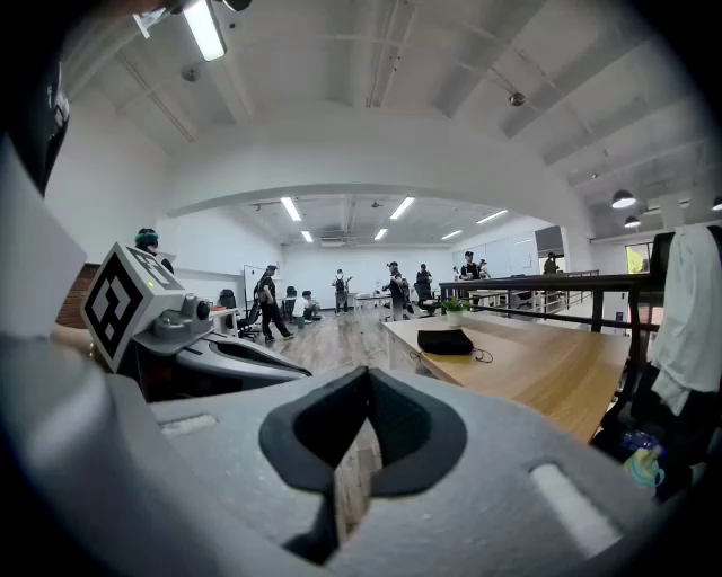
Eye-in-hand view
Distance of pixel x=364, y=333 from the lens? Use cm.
364.4 cm, roughly.
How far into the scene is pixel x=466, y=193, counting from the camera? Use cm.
Close to 197.8 cm.
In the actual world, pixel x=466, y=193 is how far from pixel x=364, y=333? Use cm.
Roughly 319.0 cm in a straight line.
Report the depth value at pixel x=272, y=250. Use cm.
About 525.3 cm.
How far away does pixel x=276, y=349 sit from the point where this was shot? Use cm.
Depth: 272.9 cm.
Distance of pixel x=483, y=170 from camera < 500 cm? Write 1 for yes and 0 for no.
1
